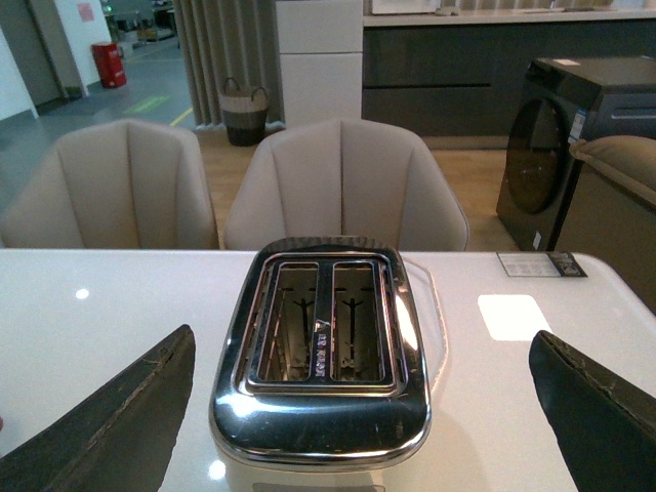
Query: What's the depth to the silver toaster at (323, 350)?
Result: Roughly 309 millimeters from the viewpoint.
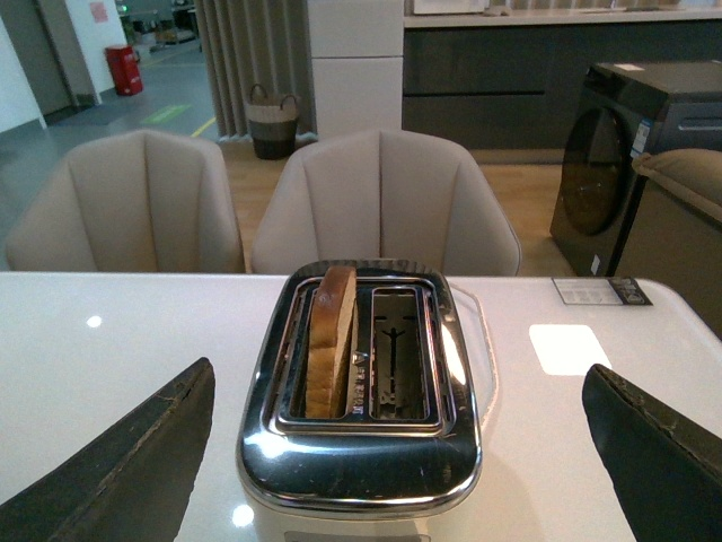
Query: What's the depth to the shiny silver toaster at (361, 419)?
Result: Roughly 285 millimeters from the viewpoint.
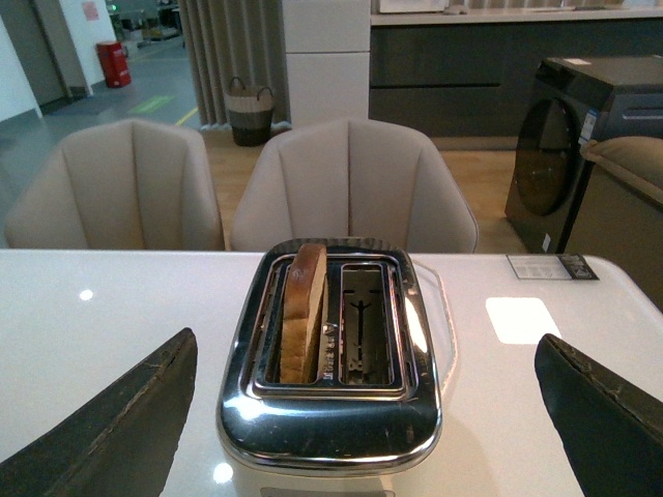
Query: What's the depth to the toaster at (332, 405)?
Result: Roughly 270 millimeters from the viewpoint.
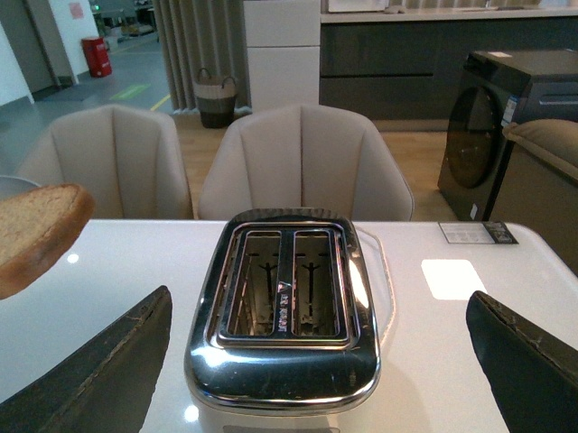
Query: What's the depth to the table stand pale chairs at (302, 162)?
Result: Roughly 911 millimeters from the viewpoint.
